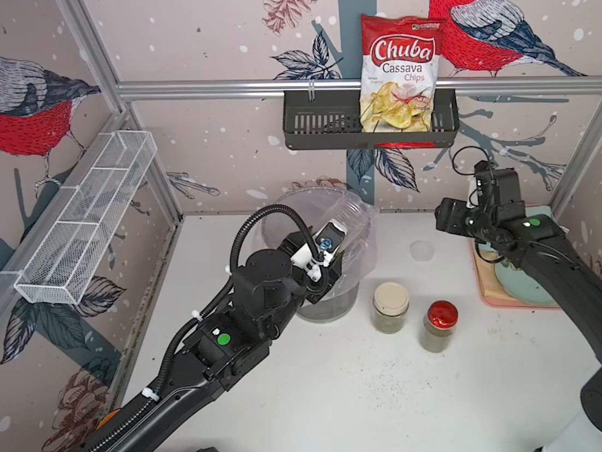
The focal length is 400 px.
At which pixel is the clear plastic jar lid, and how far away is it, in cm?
(421, 250), 115.4 cm
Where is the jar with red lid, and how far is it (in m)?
(441, 314), 0.863 m
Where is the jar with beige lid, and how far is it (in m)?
(390, 298), 0.910 m
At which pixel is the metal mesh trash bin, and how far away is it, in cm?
(339, 307), 96.6 cm
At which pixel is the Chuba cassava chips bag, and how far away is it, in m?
(400, 54), 0.858 m
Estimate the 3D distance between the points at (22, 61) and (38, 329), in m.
0.489
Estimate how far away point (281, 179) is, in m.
1.214
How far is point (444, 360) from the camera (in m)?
0.932
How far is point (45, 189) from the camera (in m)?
0.764
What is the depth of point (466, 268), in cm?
110.8
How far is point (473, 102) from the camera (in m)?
1.024
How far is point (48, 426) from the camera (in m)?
0.750
